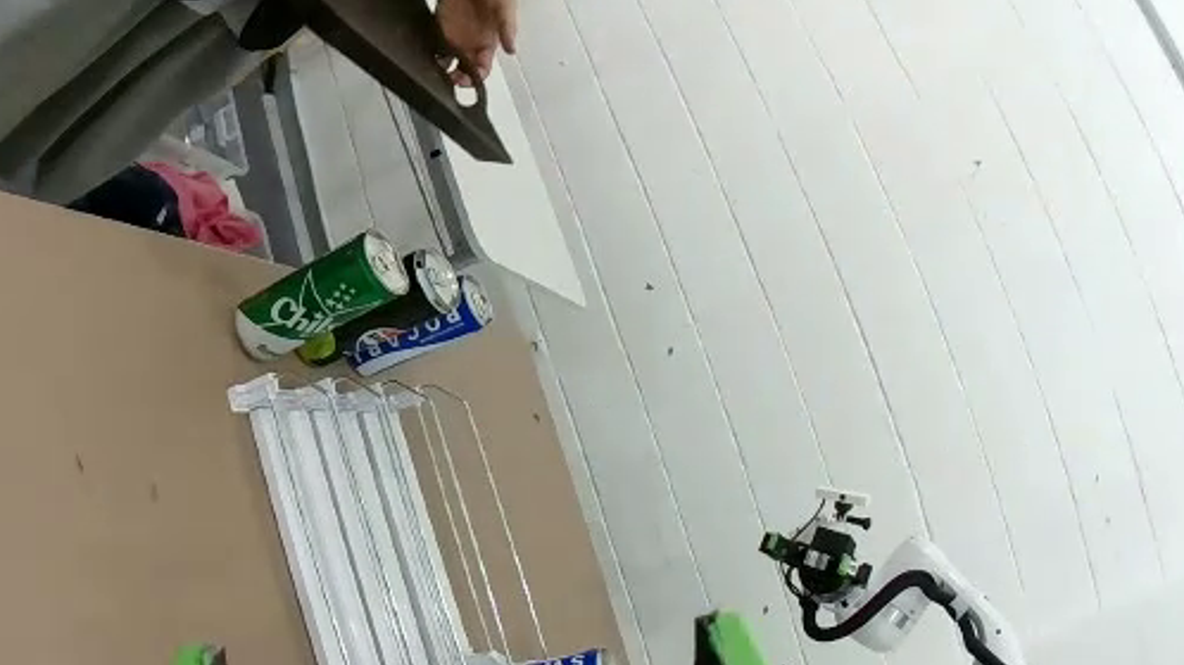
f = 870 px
How far should the jaws open to grab the can at (362, 274)? 4.7 cm
From where the camera stands, is the can at (362, 274) or the rack at (367, 476) closer? the can
How long would a straight line from the can at (362, 274) to the rack at (367, 476) be? 20.2 cm
